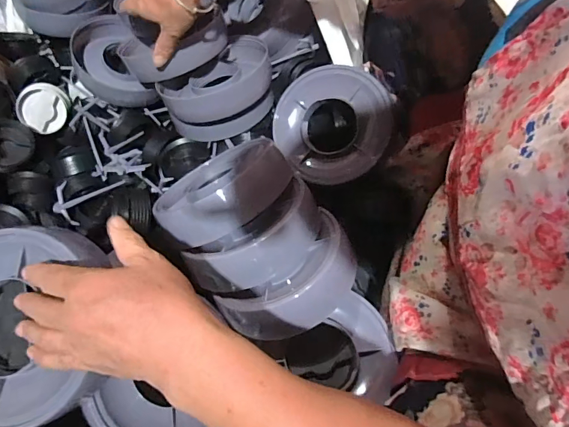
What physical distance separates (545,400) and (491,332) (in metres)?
0.040

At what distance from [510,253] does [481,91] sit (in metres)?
0.118

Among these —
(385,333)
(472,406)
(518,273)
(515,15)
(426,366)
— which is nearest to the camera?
(518,273)

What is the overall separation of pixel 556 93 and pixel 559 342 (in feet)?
0.377

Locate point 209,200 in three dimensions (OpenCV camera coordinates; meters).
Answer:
(-0.071, -0.013, 0.364)

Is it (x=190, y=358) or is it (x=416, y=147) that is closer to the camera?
(x=190, y=358)

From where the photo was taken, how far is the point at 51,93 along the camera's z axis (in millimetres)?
553

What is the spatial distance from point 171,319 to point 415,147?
34.2 cm

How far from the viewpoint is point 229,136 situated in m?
0.544

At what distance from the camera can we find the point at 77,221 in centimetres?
54.0

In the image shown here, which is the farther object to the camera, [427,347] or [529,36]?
[427,347]

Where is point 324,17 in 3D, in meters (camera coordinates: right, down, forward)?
(0.056, -0.277, 0.546)

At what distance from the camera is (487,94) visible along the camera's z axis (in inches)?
10.60

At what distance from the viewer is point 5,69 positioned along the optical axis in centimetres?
53.9

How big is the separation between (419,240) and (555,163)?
25.4 cm

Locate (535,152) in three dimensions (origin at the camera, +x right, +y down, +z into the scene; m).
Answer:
(0.116, -0.029, 0.192)

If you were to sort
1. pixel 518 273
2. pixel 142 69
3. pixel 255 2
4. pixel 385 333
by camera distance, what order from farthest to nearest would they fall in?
pixel 255 2 > pixel 142 69 > pixel 385 333 > pixel 518 273

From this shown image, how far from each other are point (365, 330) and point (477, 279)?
0.197 meters

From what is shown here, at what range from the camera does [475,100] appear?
0.932 feet

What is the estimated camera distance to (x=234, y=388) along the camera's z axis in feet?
0.726

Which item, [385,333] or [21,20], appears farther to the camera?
[21,20]

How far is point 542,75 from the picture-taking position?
8.60 inches

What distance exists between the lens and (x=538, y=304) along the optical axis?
8.26 inches
